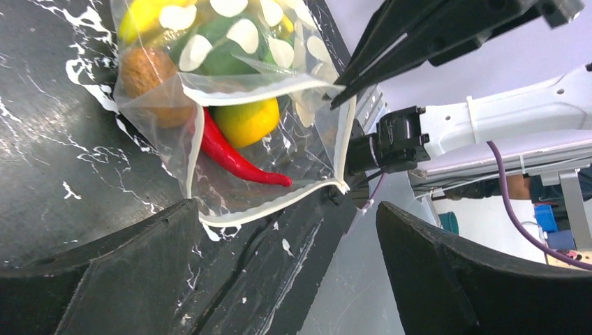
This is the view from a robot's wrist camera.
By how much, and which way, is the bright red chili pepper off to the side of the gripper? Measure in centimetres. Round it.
left by 7 cm
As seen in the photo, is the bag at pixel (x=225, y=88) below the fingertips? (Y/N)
N
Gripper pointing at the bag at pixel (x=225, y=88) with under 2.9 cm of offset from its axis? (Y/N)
N
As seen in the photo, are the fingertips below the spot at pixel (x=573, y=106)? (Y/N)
Y
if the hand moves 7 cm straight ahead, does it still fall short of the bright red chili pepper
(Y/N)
Y
